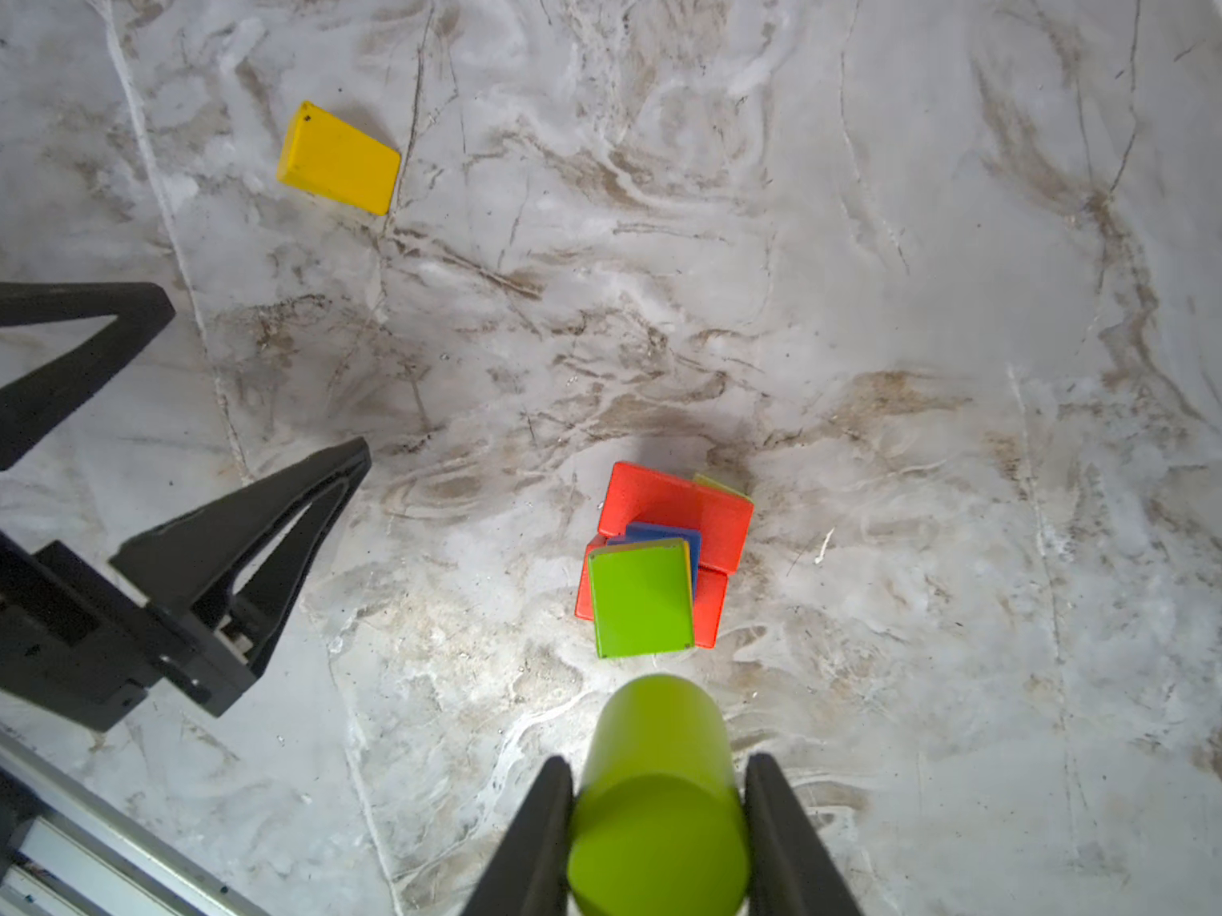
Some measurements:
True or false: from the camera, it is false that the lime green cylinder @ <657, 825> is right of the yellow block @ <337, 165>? False
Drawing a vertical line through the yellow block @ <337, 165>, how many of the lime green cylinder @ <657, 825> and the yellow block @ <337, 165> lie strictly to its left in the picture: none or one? None
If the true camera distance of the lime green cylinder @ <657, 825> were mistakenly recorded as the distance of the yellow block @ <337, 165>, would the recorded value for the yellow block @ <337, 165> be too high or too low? Too low
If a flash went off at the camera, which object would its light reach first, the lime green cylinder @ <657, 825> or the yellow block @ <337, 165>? The lime green cylinder
